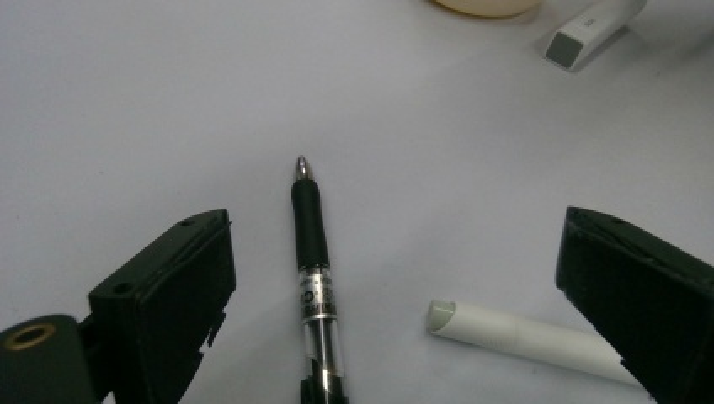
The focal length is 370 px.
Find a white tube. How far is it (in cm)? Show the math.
Position in the image: (521, 335)
Edges: (531, 359), (541, 321)
Apparent span = √((541 - 531)² + (359 - 321)²) = 39 px
True span ≈ 1.3 cm
Distance = focal length × true span / apparent span = 370 × 1.3 / 39 = 12.3 cm
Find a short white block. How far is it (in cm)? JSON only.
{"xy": [593, 26], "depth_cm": 21.6}
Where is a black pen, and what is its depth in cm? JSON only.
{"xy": [312, 253], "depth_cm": 13.4}
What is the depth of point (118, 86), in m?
0.19
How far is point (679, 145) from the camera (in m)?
0.19
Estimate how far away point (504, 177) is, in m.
0.17
